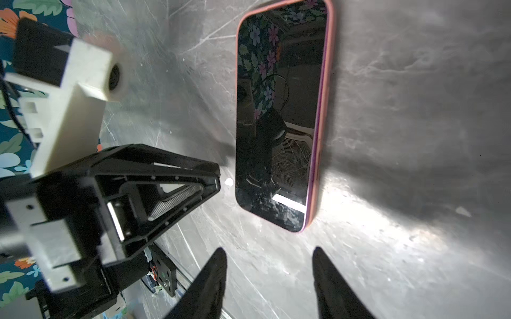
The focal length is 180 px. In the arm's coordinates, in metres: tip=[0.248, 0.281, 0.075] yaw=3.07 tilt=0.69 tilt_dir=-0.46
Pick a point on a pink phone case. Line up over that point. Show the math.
Pink phone case: pixel (313, 187)
Where the gripper would land: (306, 213)
Error right in the image: about 0.003 m
Error up in the image: about 0.018 m
Image right, in the arm's axes = (cos(yaw), sin(yaw)) = (cos(3.07), sin(3.07)) = (-0.997, 0.072)
Image up, in the arm's axes = (-sin(yaw), cos(yaw)) = (-0.072, -0.997)
Move = error right * image right + error up * image up = 0.003 * (-0.997, 0.072) + 0.018 * (-0.072, -0.997) = (-0.004, -0.018) m
Target = tip + move = (0.248, 0.281) + (-0.004, -0.018) = (0.244, 0.263) m
Length of the move = sqrt((-0.004)^2 + (-0.018)^2) = 0.018 m
Lined up before moving (within 0.02 m)? 0.018 < 0.02, so yes
